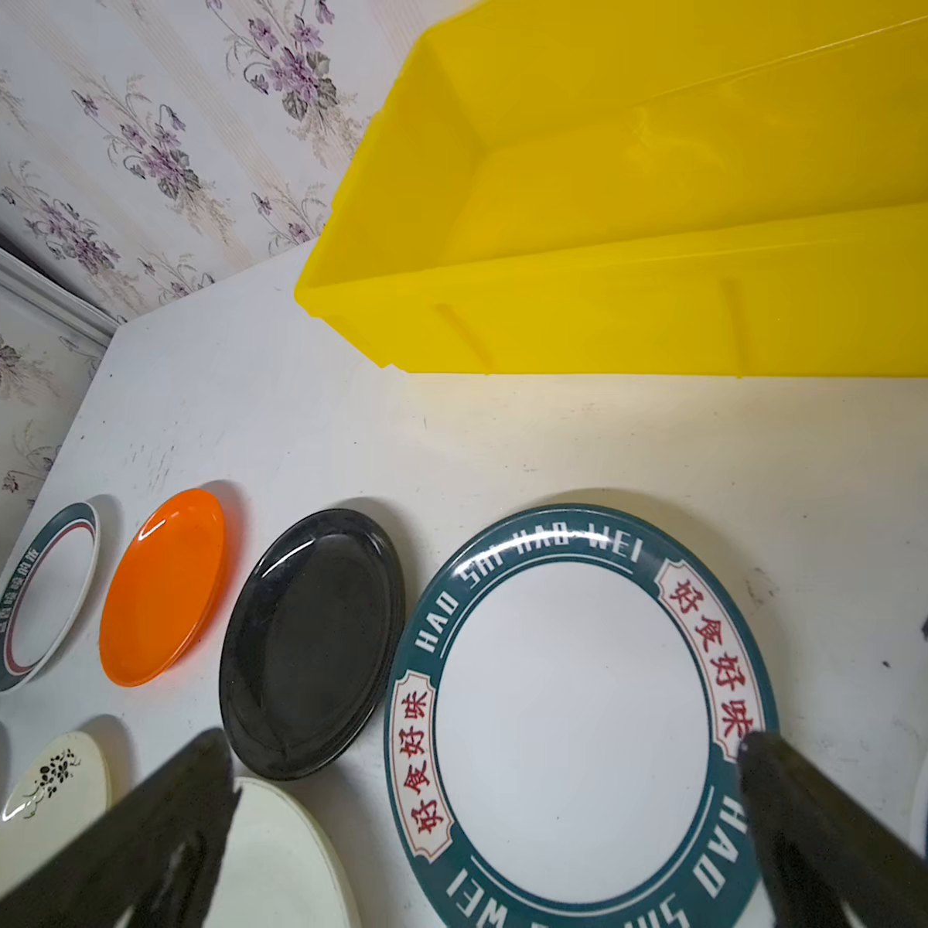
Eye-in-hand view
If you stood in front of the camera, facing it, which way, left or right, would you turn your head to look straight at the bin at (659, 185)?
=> left
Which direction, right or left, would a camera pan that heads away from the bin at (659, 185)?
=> left
